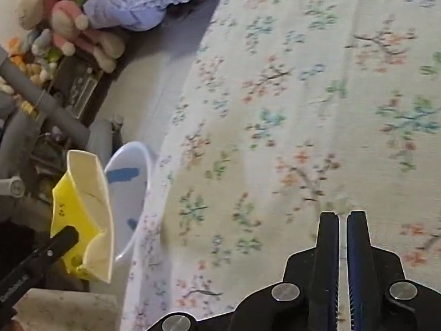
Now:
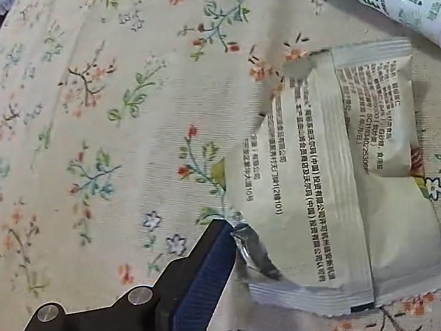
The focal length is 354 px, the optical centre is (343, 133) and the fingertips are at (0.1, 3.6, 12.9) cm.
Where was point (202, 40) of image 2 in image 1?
out of view
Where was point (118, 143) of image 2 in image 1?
[438, 91]
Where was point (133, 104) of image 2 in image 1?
out of view
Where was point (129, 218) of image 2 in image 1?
out of view
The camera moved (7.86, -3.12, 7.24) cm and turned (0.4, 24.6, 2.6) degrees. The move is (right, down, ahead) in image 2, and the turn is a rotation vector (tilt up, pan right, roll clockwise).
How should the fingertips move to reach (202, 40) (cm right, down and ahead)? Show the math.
Same point in image 1: out of view, so can't triangulate
Estimated depth ≈ 17.2 cm
Right of the camera ≈ -7.4 cm
Down from the camera ≈ -4.9 cm
From the fingertips = (right, down, depth) − fingertips = (-7.4, -4.9, 17.2) − (0.1, 3.6, 12.9) = (-7.5, -8.5, 4.3) cm
Would the fingertips close on that exact spot? no
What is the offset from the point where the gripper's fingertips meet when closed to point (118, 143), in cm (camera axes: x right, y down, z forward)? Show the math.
Same point in image 1: (438, 91)
Lens distortion: too large to triangulate
Estimated depth ≈ 15.6 cm
Right of the camera ≈ -11.6 cm
Down from the camera ≈ 0.5 cm
From the fingertips = (right, down, depth) − fingertips = (-11.6, 0.5, 15.6) − (0.1, 3.6, 12.9) = (-11.7, -3.1, 2.7) cm
Would the fingertips close on that exact spot? no
